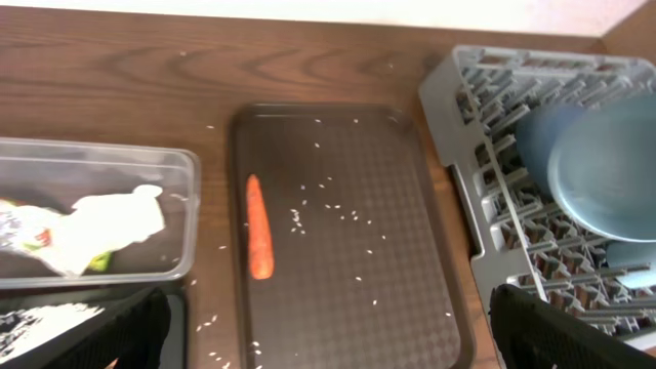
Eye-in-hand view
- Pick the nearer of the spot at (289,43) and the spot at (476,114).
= spot at (476,114)
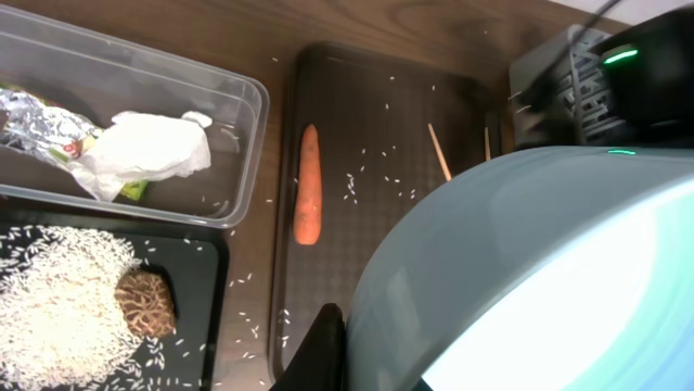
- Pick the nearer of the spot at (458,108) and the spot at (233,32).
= spot at (233,32)
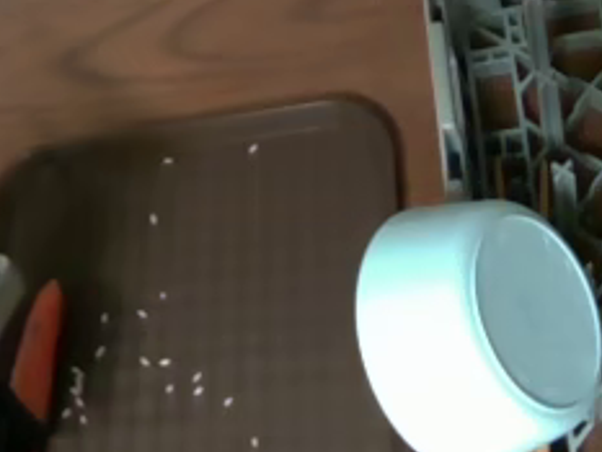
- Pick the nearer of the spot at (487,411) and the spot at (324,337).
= spot at (487,411)
